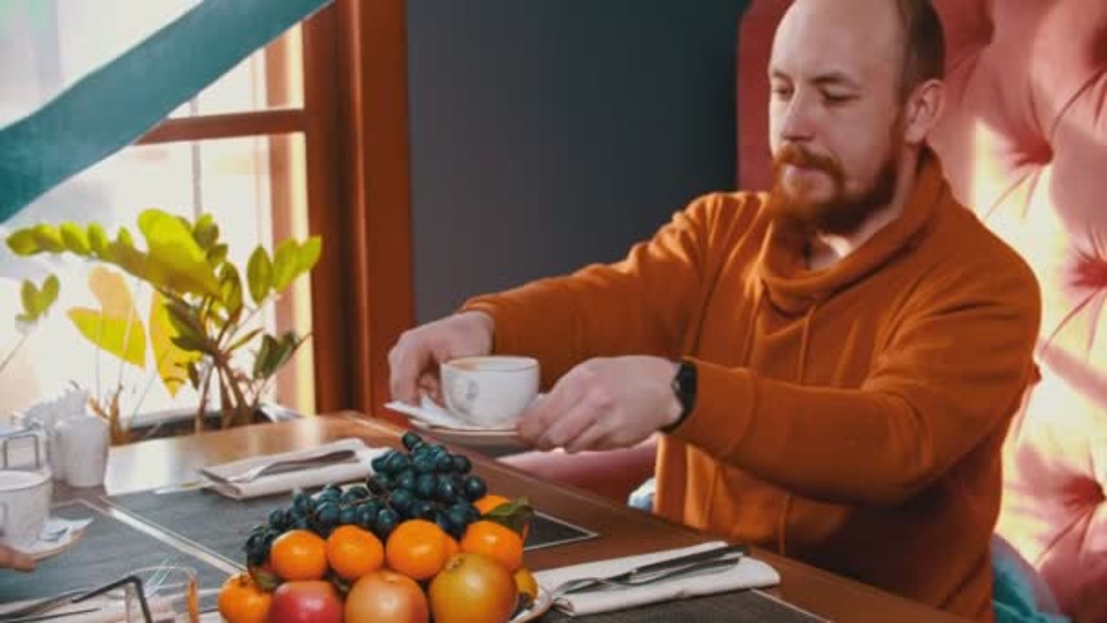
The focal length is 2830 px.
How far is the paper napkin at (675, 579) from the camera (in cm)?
249.6
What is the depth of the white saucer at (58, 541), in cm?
258.2
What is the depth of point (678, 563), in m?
2.520
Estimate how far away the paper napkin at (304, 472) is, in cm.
289.4
